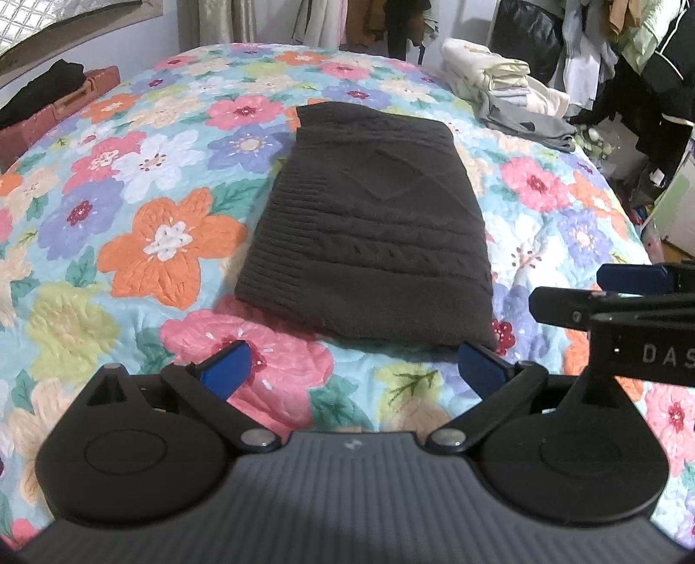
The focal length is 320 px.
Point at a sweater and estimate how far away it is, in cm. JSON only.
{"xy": [368, 243], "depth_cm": 30.5}
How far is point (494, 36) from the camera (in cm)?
104.7
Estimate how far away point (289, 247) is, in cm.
29.7
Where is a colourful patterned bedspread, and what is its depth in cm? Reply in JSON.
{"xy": [129, 216], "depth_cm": 35.8}
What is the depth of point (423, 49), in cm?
118.2
